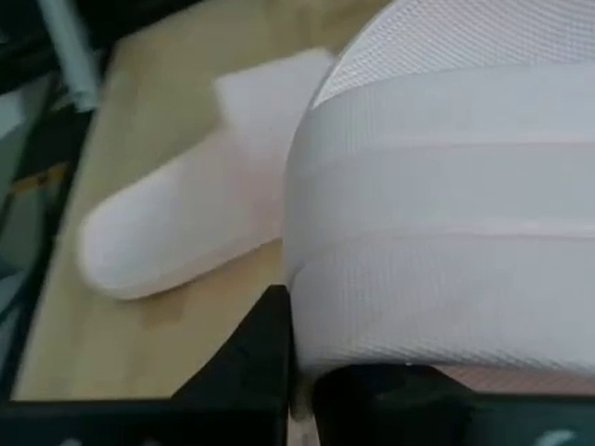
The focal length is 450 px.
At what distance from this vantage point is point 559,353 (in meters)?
0.069

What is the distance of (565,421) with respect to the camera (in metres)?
0.036

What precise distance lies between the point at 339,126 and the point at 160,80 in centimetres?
37.5

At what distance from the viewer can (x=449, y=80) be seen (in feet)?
0.312

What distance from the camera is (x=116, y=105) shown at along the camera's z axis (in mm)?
431

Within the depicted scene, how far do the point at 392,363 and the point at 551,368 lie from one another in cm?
2.3

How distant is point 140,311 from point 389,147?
0.241 metres

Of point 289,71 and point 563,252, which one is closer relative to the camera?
point 563,252

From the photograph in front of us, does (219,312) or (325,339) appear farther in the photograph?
(219,312)

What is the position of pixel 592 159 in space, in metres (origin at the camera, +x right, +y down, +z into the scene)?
(0.052, -0.011, 0.085)

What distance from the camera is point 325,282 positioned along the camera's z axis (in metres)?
0.082

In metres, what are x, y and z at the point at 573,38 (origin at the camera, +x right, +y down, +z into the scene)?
(0.062, -0.042, 0.107)

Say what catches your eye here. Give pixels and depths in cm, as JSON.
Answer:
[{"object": "held slide", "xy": [473, 227], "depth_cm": 7.8}]

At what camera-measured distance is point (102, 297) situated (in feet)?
0.997

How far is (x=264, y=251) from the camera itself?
27.4 centimetres

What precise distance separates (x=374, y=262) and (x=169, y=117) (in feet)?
1.133

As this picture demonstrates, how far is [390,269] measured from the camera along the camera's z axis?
3.02 inches

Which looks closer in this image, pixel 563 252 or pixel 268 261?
pixel 563 252
